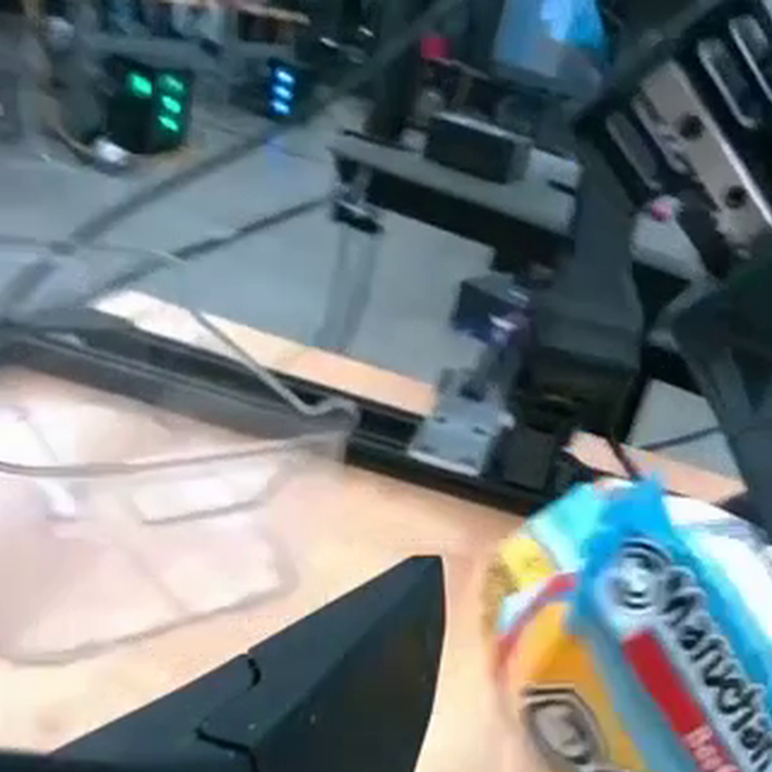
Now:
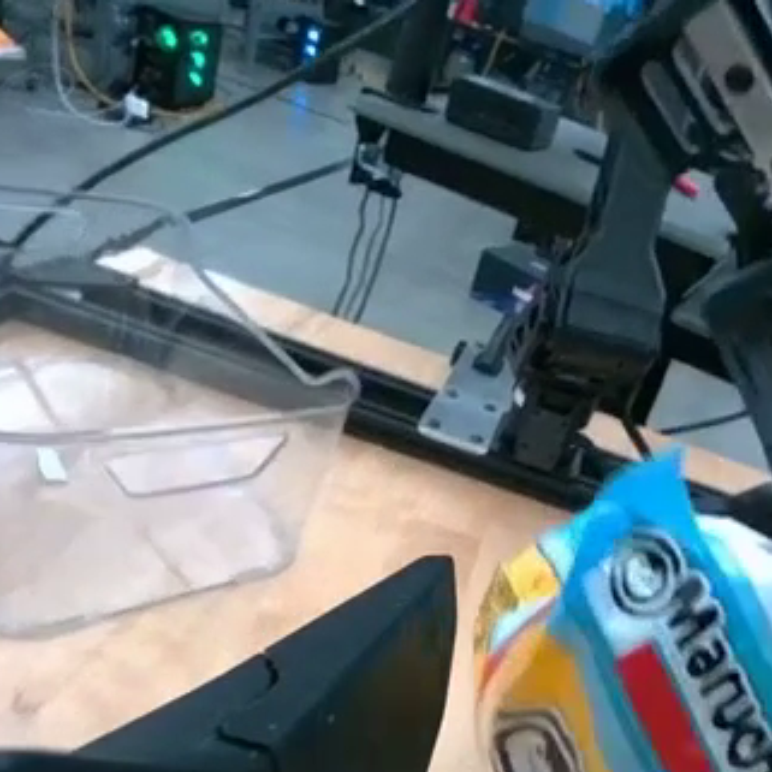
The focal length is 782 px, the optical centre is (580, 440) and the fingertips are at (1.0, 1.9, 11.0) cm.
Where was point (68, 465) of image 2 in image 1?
[79, 498]
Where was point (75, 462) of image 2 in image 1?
[85, 495]
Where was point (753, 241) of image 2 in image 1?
[711, 264]
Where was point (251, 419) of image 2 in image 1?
[251, 448]
